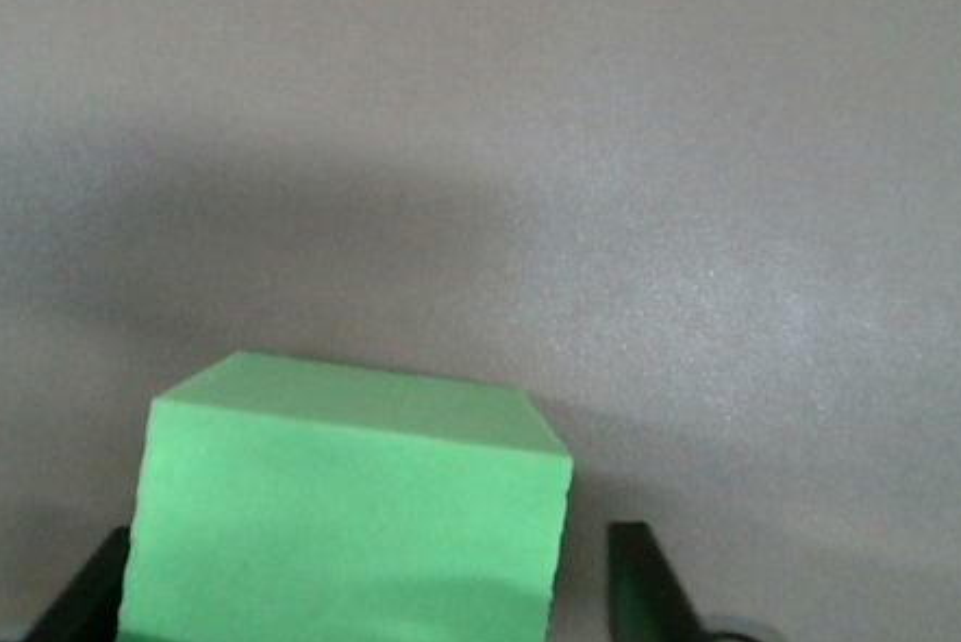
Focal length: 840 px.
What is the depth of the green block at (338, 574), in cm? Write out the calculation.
Real size ~ 5.8 cm
Endpoints: (134, 546), (547, 604)
Apparent size = sqrt((547 - 134)**2 + (604 - 546)**2) = 417 px
Distance from the camera = focal length * real size / apparent size = 840 * 5.8 / 417 = 11.7 cm
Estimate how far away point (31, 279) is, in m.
0.179
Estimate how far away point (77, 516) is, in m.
0.178
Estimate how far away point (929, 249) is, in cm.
17.9
